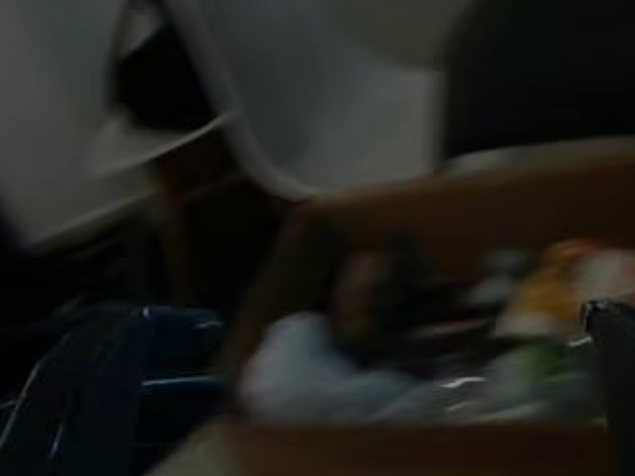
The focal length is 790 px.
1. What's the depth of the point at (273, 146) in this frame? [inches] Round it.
Somewhere near 46 in.
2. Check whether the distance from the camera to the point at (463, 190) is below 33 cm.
no
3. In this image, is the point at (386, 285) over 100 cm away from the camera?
no
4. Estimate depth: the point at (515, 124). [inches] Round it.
Around 29 in.
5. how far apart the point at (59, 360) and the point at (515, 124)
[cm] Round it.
roughly 70 cm
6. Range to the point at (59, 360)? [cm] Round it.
9 cm or so.
